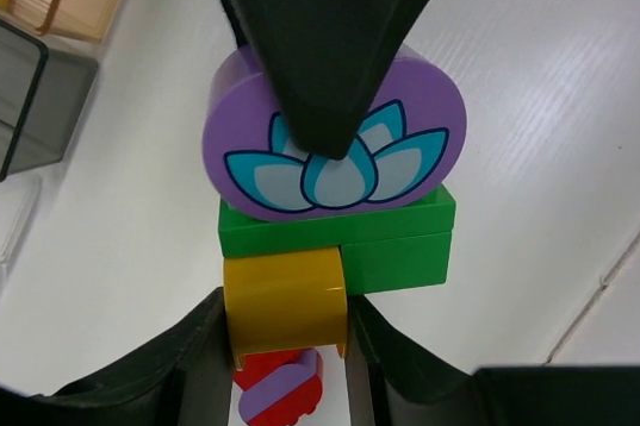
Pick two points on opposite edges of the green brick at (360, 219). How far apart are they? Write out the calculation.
Actual span ≈ 6.3 cm
Edges: (218, 230), (454, 213)
Span in the image = √((454 − 218)² + (230 − 213)²) = 237 px
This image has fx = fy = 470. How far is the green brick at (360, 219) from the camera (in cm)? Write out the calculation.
Depth = focal length × actual span ÷ span in the image = 470 × 6.3 ÷ 237 = 12.5 cm
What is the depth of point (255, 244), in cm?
12.5
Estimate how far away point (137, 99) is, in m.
0.297
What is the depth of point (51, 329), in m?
0.343
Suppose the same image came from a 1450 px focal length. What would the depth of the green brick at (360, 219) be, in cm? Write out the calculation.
Depth = focal length × actual span ÷ span in the image = 1450 × 6.3 ÷ 237 = 38.5 cm
